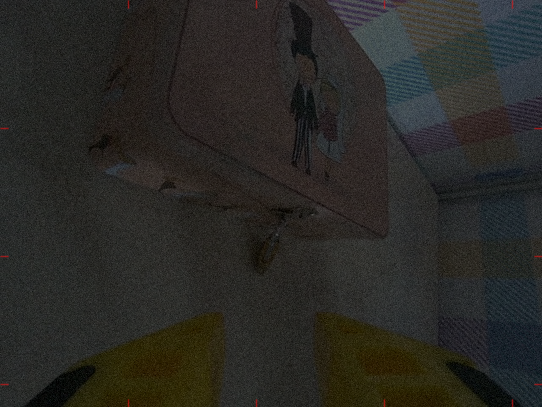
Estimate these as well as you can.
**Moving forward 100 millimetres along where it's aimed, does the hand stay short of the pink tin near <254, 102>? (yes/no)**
yes

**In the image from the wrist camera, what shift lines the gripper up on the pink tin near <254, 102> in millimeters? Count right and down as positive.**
-7, -42

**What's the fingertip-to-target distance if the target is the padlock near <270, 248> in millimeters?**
181

